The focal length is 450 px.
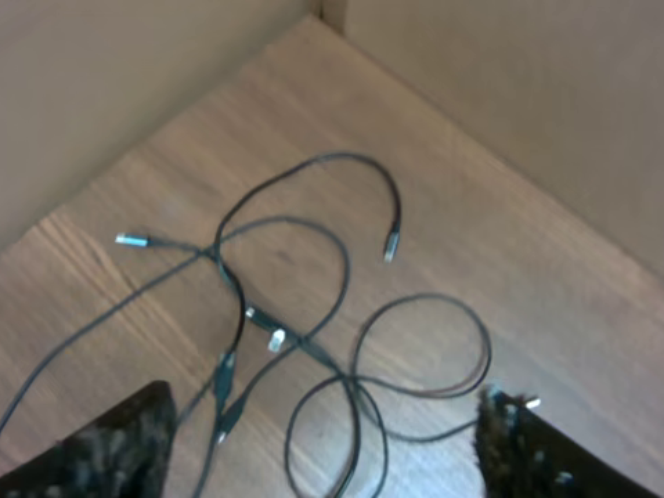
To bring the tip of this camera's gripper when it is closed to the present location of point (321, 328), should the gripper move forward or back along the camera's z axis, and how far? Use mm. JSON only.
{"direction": "forward", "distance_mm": 342}

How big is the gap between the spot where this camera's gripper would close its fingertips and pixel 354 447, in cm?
33.8

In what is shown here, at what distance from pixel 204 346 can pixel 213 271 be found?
0.074 metres

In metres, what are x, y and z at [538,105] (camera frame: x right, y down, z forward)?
(0.204, -0.141, 0.441)

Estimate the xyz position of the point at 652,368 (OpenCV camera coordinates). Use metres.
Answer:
(0.319, 0.120, 0.444)

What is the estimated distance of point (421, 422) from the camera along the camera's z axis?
41.2 cm

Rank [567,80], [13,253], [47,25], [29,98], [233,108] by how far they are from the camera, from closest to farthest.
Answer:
[47,25] → [29,98] → [567,80] → [13,253] → [233,108]

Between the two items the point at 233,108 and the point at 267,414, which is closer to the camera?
the point at 267,414

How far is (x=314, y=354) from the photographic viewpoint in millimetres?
428

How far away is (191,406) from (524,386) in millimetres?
314

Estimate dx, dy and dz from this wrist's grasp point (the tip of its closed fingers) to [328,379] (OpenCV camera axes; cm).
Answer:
(-0.2, 8.8, 32.5)

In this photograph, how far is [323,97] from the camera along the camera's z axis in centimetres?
53.3

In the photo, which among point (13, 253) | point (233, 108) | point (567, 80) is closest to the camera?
point (567, 80)

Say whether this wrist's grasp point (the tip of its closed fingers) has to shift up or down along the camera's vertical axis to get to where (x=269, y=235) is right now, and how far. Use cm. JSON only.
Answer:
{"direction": "up", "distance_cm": 4.7}

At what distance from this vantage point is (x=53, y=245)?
1.471 feet

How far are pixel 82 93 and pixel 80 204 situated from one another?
0.381 feet

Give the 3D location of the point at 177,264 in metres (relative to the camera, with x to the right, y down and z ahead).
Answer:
(-0.154, 0.016, 0.450)

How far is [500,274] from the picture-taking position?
468 millimetres

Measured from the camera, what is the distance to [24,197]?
431 millimetres

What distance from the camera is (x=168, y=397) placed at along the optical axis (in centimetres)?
9.2

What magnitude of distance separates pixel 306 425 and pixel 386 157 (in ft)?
0.969

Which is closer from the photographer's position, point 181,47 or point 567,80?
point 567,80

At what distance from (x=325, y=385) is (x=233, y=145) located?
0.906ft

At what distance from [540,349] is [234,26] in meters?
0.477

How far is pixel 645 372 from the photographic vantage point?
0.442 m

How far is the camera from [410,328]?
443mm
